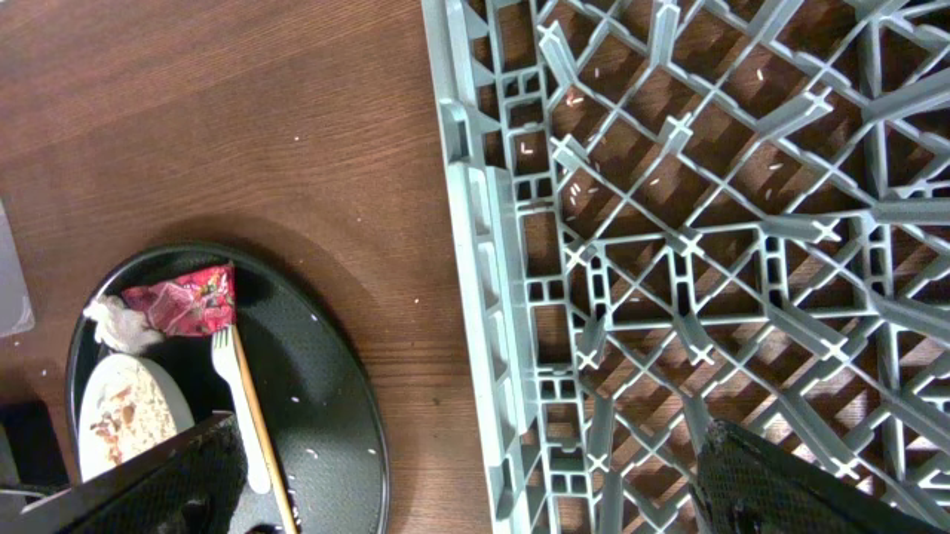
**Question:** The red shiny snack wrapper is how far from the camera? (in mm)
**Answer:** 413

**Question:** The red shiny snack wrapper is on the left or the right of the end effector?
**Answer:** left

